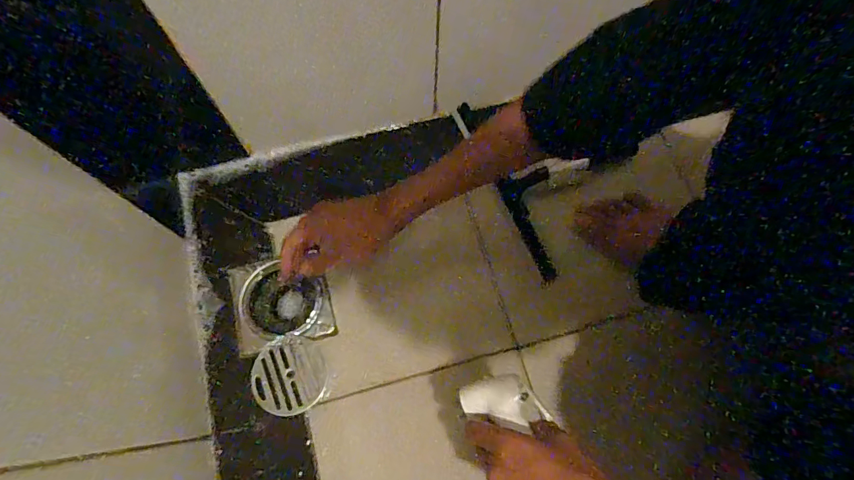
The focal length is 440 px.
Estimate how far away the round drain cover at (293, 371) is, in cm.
53.0
